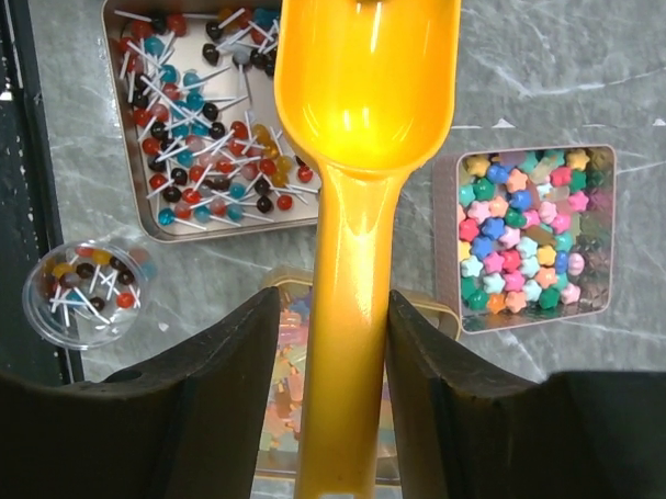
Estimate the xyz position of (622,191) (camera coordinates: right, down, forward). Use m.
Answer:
(0.326, -0.066, 0.472)

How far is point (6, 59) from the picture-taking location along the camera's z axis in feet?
1.122

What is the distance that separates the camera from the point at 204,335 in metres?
0.103

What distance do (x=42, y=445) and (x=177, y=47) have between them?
15.37 inches

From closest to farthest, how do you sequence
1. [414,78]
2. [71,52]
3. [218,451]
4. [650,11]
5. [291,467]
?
[218,451] → [414,78] → [71,52] → [291,467] → [650,11]

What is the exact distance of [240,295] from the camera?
0.409 metres

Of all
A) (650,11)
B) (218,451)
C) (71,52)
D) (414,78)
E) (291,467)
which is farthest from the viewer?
(650,11)

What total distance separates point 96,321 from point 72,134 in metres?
0.163

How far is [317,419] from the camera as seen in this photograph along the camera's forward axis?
0.121m

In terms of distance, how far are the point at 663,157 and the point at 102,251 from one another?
59.2 cm

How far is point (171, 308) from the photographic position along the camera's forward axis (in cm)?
39.9

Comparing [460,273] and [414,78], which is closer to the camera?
[414,78]

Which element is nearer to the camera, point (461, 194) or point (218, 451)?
point (218, 451)

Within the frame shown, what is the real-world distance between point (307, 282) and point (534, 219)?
24.2cm

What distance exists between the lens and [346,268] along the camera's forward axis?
125 mm

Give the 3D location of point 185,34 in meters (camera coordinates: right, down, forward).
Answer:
(-0.124, -0.182, 0.364)

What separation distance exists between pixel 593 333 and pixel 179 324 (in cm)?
45.9

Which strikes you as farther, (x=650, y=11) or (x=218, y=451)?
(x=650, y=11)

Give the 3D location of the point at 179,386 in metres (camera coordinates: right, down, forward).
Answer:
(-0.024, 0.022, 0.068)

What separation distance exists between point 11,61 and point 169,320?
0.245m

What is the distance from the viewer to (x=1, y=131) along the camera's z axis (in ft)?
1.145

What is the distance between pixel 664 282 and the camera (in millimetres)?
504

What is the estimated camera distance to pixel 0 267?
36.4cm
